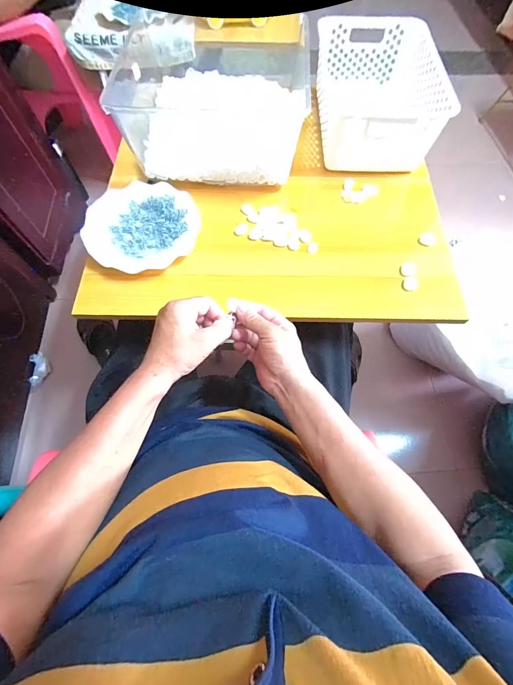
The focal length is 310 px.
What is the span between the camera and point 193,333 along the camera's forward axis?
36.0cm

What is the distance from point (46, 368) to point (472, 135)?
201.3cm

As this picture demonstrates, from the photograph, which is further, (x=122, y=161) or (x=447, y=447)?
(x=447, y=447)

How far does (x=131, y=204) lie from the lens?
545 millimetres

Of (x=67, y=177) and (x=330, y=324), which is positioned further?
(x=67, y=177)

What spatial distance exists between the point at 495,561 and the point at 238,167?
875 millimetres

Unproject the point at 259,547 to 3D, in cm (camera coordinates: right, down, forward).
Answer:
(0.3, 15.5, 23.7)

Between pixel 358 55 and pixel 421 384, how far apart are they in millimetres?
837

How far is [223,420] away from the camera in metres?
0.424

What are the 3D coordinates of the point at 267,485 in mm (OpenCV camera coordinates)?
(11, 143, 315)

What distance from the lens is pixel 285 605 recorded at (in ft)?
0.666

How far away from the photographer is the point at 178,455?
1.218 feet

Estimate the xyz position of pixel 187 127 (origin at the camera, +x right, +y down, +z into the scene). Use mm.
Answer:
(-131, -409, 601)

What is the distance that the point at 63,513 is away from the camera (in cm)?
29.0

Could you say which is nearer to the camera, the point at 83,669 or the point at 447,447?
the point at 83,669

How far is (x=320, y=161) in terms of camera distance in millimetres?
602

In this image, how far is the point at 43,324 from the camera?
3.207ft

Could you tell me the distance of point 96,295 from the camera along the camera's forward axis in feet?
1.602

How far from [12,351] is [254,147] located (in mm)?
811

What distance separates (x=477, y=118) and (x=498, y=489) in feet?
5.225

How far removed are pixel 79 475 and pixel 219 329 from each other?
0.204 metres

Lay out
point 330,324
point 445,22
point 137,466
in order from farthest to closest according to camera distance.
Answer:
1. point 445,22
2. point 330,324
3. point 137,466

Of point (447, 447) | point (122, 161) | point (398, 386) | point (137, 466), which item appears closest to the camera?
point (137, 466)
